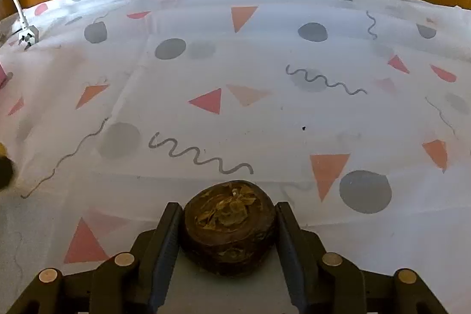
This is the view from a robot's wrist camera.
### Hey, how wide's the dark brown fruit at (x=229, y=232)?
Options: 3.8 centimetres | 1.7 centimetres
3.8 centimetres

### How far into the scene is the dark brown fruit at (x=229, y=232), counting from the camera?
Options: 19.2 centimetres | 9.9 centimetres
9.9 centimetres

